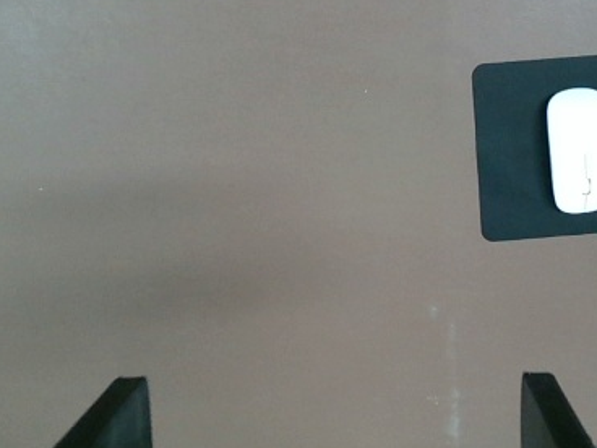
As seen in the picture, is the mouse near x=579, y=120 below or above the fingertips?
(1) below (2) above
2
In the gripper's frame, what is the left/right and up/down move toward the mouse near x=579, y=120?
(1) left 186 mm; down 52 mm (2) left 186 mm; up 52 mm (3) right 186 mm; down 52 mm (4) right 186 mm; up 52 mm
4
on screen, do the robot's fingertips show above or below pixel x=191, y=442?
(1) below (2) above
2
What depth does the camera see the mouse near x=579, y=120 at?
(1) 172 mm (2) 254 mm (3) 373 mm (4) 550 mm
4
